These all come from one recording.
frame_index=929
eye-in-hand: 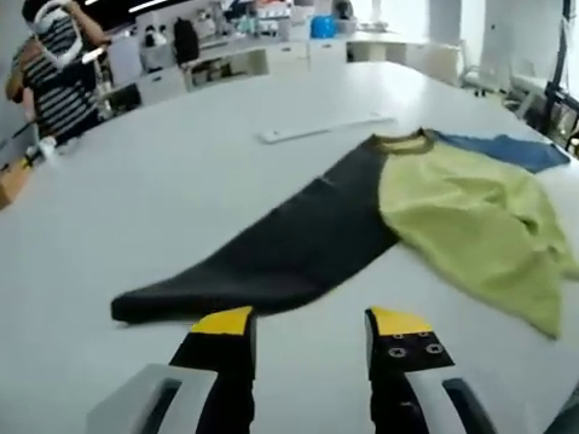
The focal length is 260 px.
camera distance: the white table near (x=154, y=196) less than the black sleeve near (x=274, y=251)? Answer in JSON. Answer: {"result": false}
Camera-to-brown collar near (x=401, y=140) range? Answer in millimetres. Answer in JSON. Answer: {"result_mm": 409}
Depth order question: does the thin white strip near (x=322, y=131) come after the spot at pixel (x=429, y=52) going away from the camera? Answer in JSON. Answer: {"result": false}
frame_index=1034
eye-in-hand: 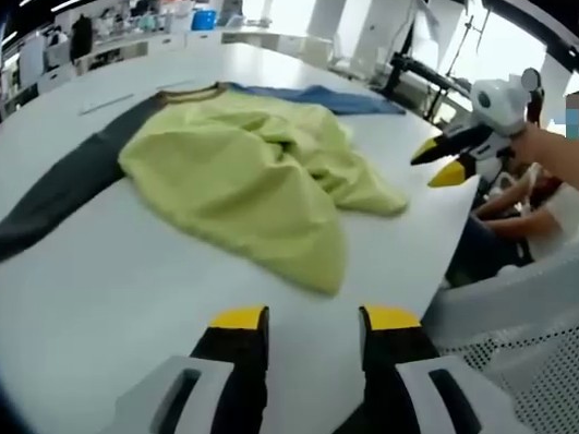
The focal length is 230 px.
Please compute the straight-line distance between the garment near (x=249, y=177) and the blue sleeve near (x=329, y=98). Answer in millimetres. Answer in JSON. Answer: {"result_mm": 345}
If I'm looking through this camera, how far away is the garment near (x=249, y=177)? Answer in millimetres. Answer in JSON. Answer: {"result_mm": 181}
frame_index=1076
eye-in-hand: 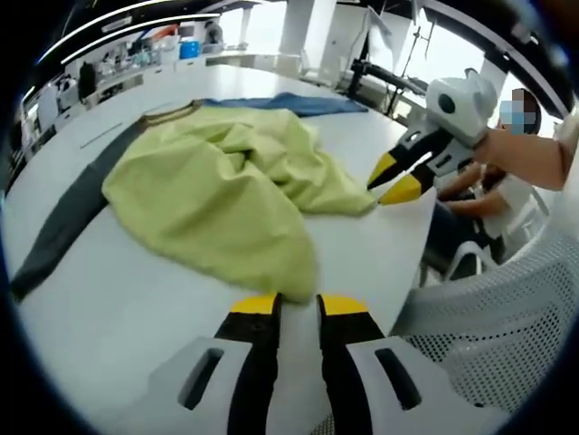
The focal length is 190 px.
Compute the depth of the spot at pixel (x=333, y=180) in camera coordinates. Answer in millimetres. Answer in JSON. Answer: {"result_mm": 209}
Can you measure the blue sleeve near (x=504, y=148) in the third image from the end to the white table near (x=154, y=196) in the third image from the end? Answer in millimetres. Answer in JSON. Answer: {"result_mm": 662}
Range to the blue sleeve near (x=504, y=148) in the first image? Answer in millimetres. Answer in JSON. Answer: {"result_mm": 372}
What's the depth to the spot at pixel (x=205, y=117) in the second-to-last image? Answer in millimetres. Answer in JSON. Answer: {"result_mm": 286}
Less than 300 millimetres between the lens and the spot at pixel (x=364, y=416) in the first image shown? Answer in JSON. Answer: {"result": true}
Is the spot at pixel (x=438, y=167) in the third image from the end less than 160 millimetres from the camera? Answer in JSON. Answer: {"result": false}
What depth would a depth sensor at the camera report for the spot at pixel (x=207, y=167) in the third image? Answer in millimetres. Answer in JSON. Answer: {"result_mm": 147}
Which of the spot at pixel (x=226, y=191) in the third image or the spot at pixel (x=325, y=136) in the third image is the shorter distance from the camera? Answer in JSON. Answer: {"result": "spot at pixel (x=226, y=191) in the third image"}
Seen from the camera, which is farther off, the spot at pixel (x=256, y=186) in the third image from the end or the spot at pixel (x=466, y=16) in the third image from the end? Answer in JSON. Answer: {"result": "spot at pixel (x=466, y=16) in the third image from the end"}
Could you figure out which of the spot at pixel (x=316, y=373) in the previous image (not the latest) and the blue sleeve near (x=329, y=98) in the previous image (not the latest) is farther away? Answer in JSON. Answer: {"result": "blue sleeve near (x=329, y=98) in the previous image (not the latest)"}
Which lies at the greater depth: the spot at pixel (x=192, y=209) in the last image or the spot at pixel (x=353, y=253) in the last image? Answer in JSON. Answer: {"result": "spot at pixel (x=353, y=253) in the last image"}
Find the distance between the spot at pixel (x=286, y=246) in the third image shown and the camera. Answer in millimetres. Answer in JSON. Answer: {"result_mm": 137}
